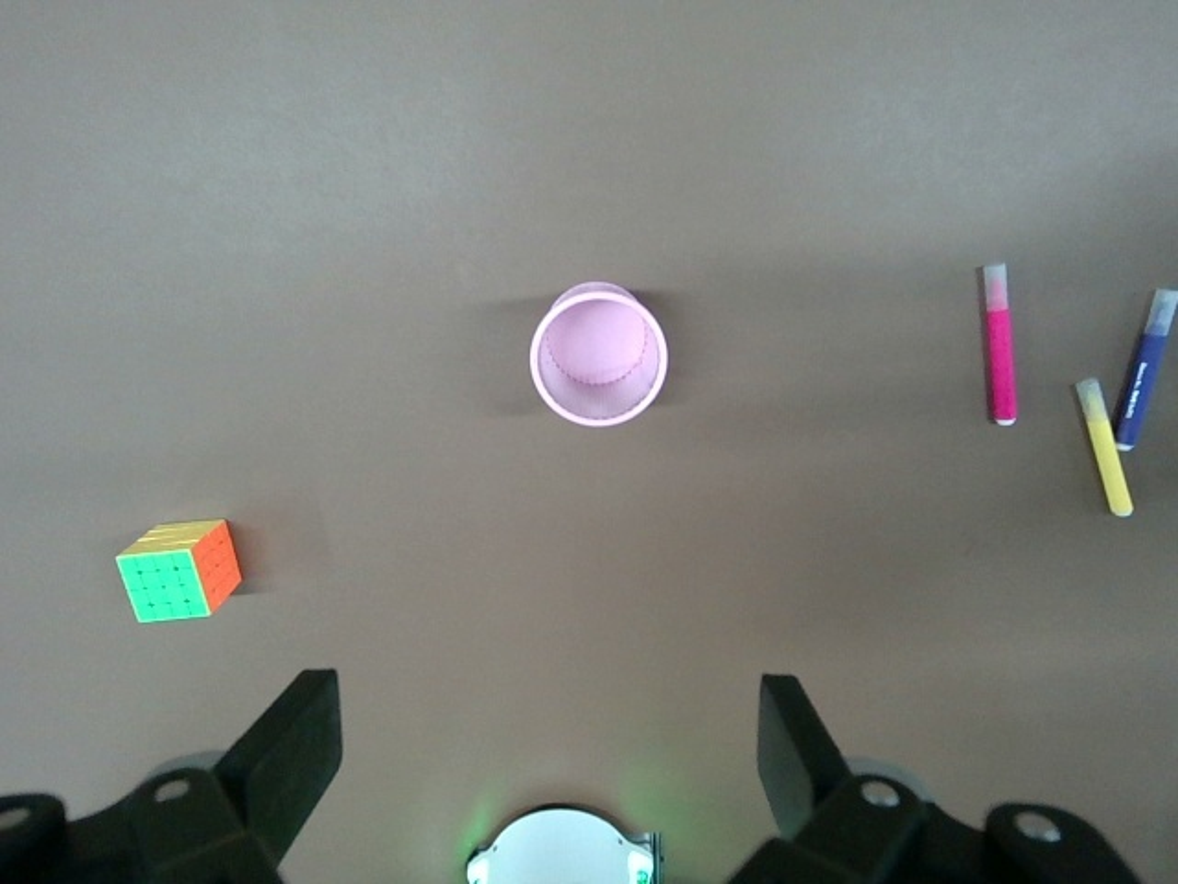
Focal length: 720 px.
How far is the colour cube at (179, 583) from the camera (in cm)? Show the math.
Actual size ≈ 8.1 cm
Edge pixels: (172, 523), (184, 618)
Size in the image = √((184 − 172)² + (618 − 523)²) = 96 px
Distance = focal length × actual size ÷ size in the image = 720 × 8.1 ÷ 96 = 60.8 cm
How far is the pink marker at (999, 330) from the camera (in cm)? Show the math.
Actual size ≈ 12.8 cm
Edge pixels: (995, 266), (1005, 424)
Size in the image = √((1005 − 995)² + (424 − 266)²) = 158 px
Distance = focal length × actual size ÷ size in the image = 720 × 12.8 ÷ 158 = 58.3 cm
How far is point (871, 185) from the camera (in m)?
0.531
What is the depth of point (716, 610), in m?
0.641
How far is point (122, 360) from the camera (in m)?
0.564
